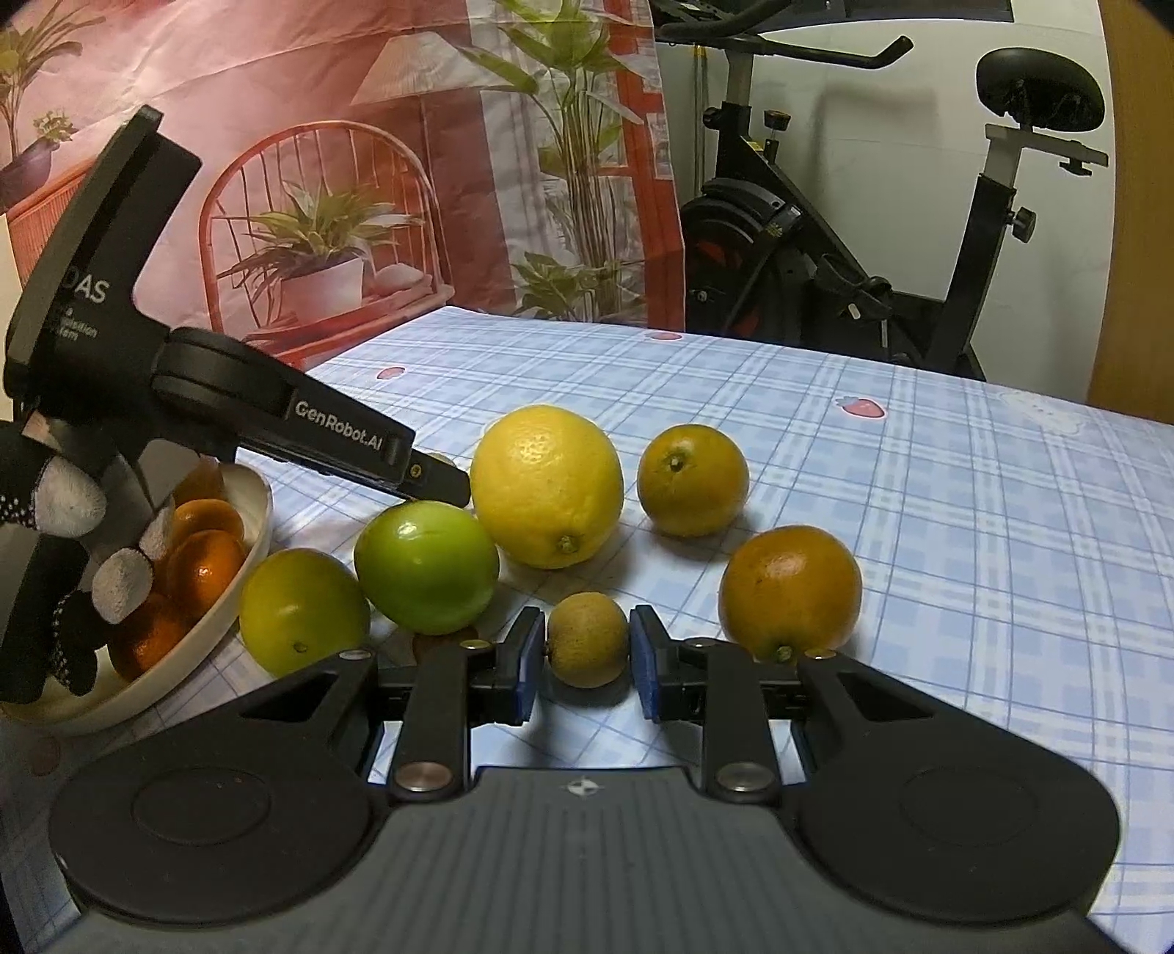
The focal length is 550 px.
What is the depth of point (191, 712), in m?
0.156
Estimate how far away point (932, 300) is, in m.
0.756
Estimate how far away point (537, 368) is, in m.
0.385
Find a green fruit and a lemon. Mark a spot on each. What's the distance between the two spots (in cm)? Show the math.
Green fruit: pixel (425, 561), depth ≈ 16.1 cm
Lemon: pixel (544, 475), depth ≈ 17.8 cm
Gap across the image ≈ 4.4 cm
Depth gap = 17.8 - 16.1 = 1.7 cm
Total distance = √(gap across the image² + depth gap²) = √(4.4² + 1.7²) = 4.7 cm
